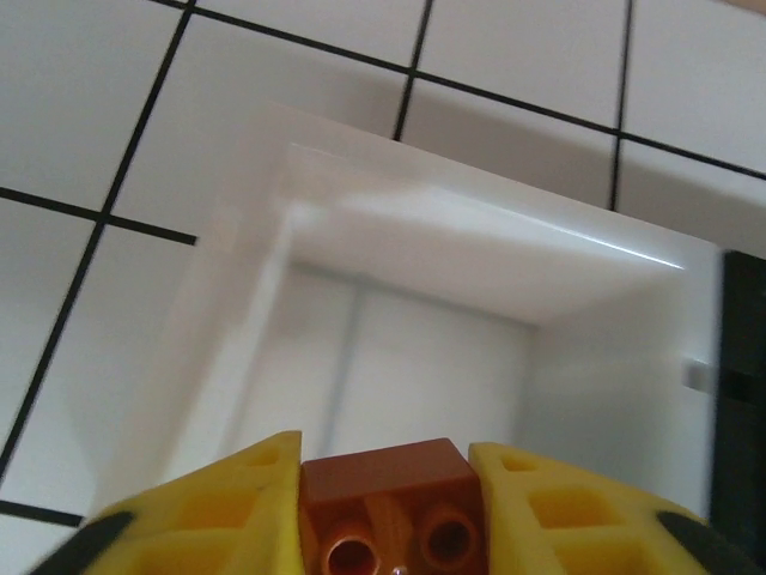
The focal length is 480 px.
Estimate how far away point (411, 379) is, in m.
0.175
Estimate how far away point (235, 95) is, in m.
0.195
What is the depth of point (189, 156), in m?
0.185
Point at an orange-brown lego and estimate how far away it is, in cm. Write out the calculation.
Location: (400, 508)
Edge pixels: (301, 506), (482, 506)
Span in pixels = 482 − 301 = 181 px
True span ≈ 3.1 cm
Depth = focal length × true span / span in pixels = 480 × 3.1 / 181 = 8.2 cm
